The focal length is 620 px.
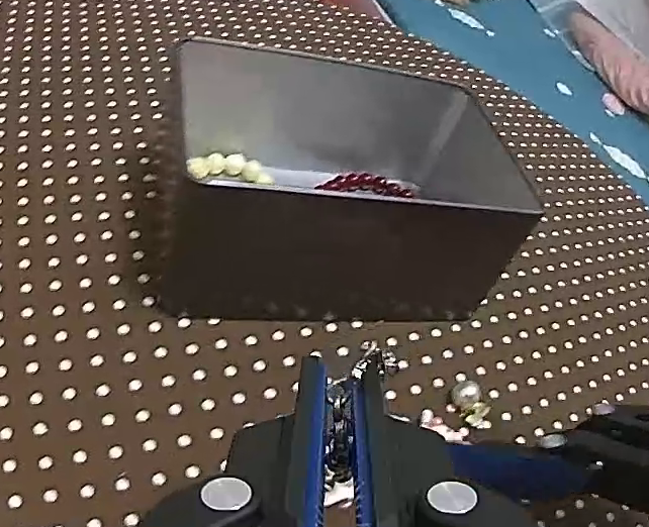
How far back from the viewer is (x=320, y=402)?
0.104 meters

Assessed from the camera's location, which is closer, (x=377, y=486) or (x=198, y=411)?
(x=377, y=486)

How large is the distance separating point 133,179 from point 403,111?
0.134 m

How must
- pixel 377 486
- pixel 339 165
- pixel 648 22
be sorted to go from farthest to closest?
pixel 648 22 > pixel 339 165 > pixel 377 486

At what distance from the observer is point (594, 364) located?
0.290 meters

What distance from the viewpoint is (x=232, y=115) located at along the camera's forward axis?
0.926 ft

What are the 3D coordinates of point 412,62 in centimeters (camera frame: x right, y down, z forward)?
(6.7, -15.4, 45.9)

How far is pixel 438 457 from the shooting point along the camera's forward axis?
0.091 m

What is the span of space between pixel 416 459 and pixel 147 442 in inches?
5.29

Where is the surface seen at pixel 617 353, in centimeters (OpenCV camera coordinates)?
(15.2, 4.9, 30.1)

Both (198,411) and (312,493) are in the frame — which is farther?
(198,411)

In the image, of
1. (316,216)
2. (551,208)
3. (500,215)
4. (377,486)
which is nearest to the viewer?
(377,486)

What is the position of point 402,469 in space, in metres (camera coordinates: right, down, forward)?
(0.011, 0.030, 0.088)

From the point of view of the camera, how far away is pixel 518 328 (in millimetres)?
291

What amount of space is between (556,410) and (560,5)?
1.625m

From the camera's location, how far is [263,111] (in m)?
0.285

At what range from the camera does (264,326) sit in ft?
0.811

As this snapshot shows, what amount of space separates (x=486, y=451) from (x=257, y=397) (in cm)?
8.4

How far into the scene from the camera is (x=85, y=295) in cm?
22.9

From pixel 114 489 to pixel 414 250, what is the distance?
13.8 cm

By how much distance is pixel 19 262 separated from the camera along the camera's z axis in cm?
22.9

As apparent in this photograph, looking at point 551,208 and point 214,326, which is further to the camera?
point 551,208

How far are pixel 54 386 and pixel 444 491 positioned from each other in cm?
16.1
